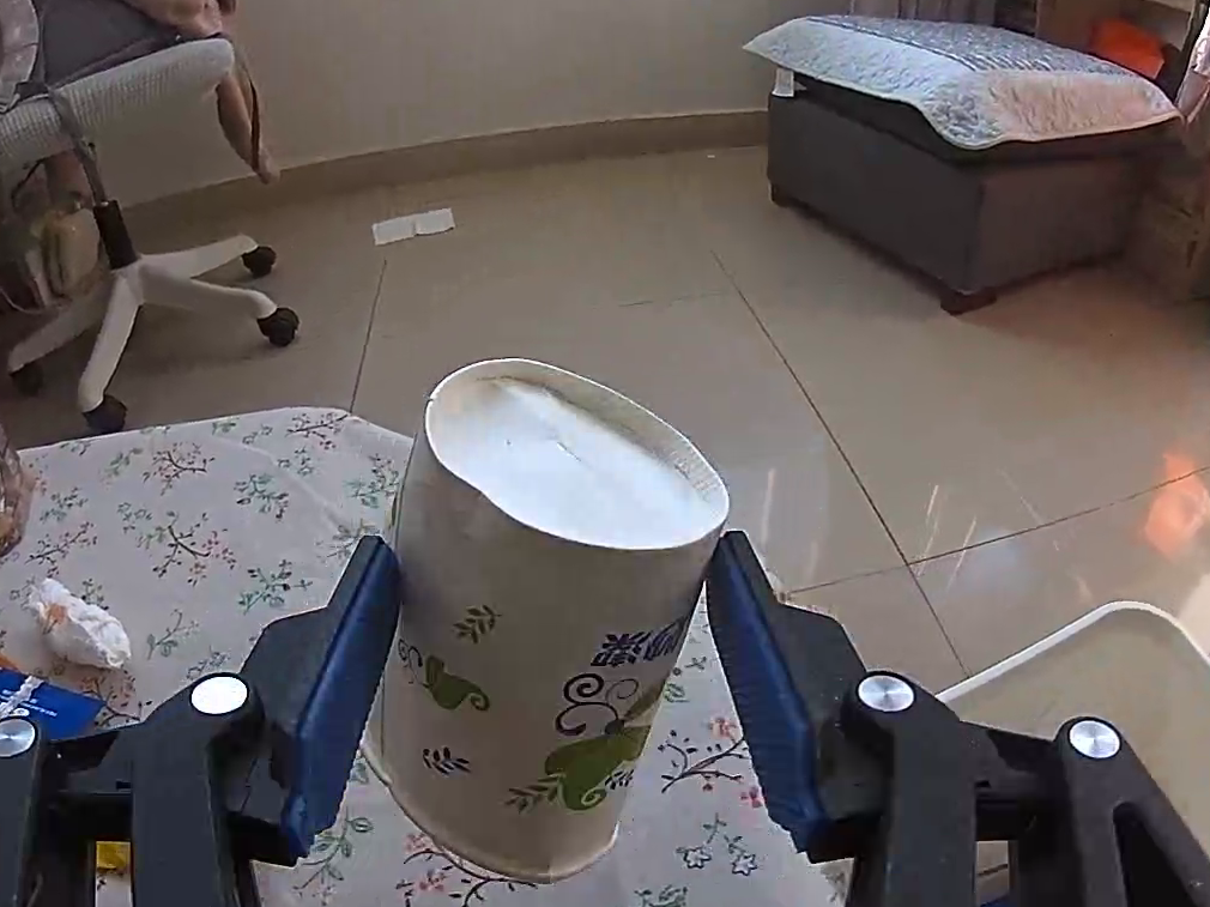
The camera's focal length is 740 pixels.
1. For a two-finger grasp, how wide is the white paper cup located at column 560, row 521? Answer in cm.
Close to 4.6 cm.
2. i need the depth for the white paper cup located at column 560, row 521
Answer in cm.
That's 10.0 cm.
